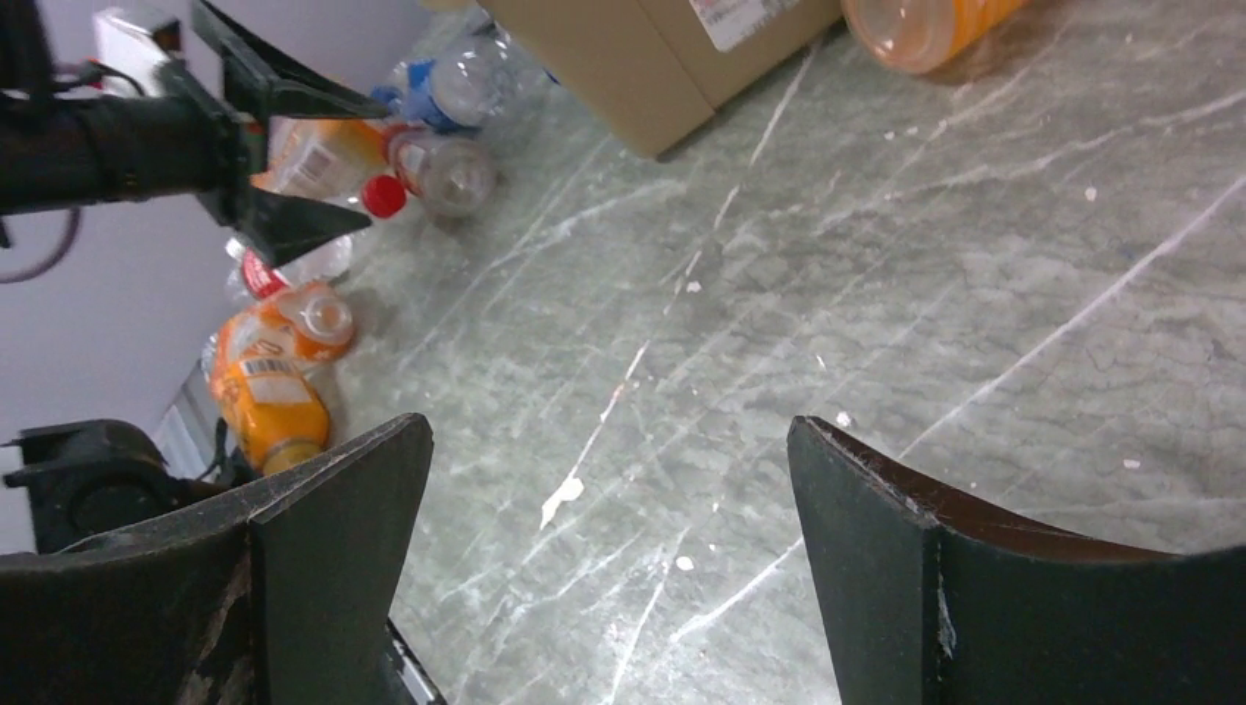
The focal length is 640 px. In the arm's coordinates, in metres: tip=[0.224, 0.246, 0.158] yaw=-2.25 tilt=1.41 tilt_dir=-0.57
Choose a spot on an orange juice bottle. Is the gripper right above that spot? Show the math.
Orange juice bottle: pixel (914, 33)
Where the gripper would land: (826, 542)
Offset right in the picture ≈ 0.086 m
Offset up in the picture ≈ 0.199 m
Picture right, in the arm's axes = (cos(yaw), sin(yaw)) = (cos(-2.25), sin(-2.25)) = (-0.628, -0.778)
Picture up, in the arm's axes = (-sin(yaw), cos(yaw)) = (0.778, -0.628)
Move = offset right × picture right + offset up × picture up = 0.086 × (-0.628, -0.778) + 0.199 × (0.778, -0.628) = (0.101, -0.192) m
New position = tip + move = (0.224, 0.246) + (0.101, -0.192) = (0.325, 0.054) m
Length of the move = √(0.101² + (-0.192)²) = 0.217 m
Lined up (within 0.02 m)? 0.217 ≥ 0.02, so no
